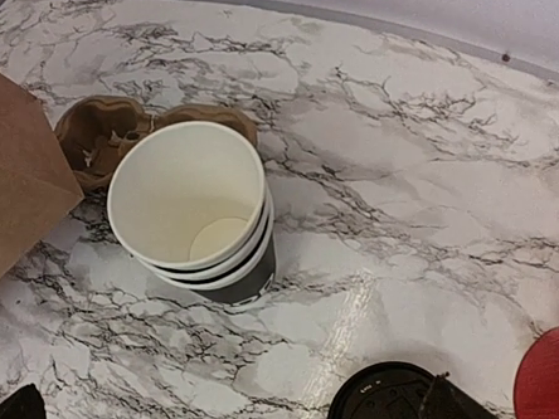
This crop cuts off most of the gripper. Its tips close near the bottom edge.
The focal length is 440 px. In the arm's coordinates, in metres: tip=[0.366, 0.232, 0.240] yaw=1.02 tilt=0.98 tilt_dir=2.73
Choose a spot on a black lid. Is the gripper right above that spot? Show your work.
Black lid: pixel (373, 417)
Going straight down, the gripper lands at: (299, 415)
Gap right in the picture ≈ 0.051 m
Gap up in the picture ≈ -0.005 m
Picture right, in the arm's axes = (cos(yaw), sin(yaw)) = (cos(1.02), sin(1.02)) = (0.523, 0.852)
Picture up, in the arm's axes = (-sin(yaw), cos(yaw)) = (-0.852, 0.523)
Move = gap right * picture right + gap up * picture up = 0.051 * (0.523, 0.852) + (-0.005) * (-0.852, 0.523) = (0.031, 0.041) m
Target = tip + move = (0.366, 0.232) + (0.031, 0.041) = (0.397, 0.273) m
Distance to move = sqrt(0.031^2 + 0.041^2) = 0.051 m
Lined up (within 0.02 m)? 0.051 >= 0.02, so no
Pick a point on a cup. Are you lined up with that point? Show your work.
Cup: pixel (188, 203)
Going straight down, the gripper lands at: (299, 415)
Gap right in the picture ≈ -0.061 m
Gap up in the picture ≈ 0.143 m
Picture right, in the arm's axes = (cos(yaw), sin(yaw)) = (cos(1.02), sin(1.02)) = (0.523, 0.852)
Picture up, in the arm's axes = (-sin(yaw), cos(yaw)) = (-0.852, 0.523)
Move = gap right * picture right + gap up * picture up = -0.061 * (0.523, 0.852) + 0.143 * (-0.852, 0.523) = (-0.154, 0.023) m
Target = tip + move = (0.366, 0.232) + (-0.154, 0.023) = (0.212, 0.255) m
Distance to move = sqrt((-0.154)^2 + 0.023^2) = 0.156 m
Lined up (within 0.02 m)? 0.156 >= 0.02, so no
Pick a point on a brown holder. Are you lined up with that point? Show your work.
Brown holder: pixel (102, 127)
Going straight down, the gripper lands at: (299, 415)
Gap right in the picture ≈ -0.181 m
Gap up in the picture ≈ 0.281 m
Picture right, in the arm's axes = (cos(yaw), sin(yaw)) = (cos(1.02), sin(1.02)) = (0.523, 0.852)
Picture up, in the arm's axes = (-sin(yaw), cos(yaw)) = (-0.852, 0.523)
Move = gap right * picture right + gap up * picture up = -0.181 * (0.523, 0.852) + 0.281 * (-0.852, 0.523) = (-0.334, -0.007) m
Target = tip + move = (0.366, 0.232) + (-0.334, -0.007) = (0.032, 0.225) m
Distance to move = sqrt((-0.334)^2 + (-0.007)^2) = 0.334 m
Lined up (within 0.02 m)? 0.334 >= 0.02, so no
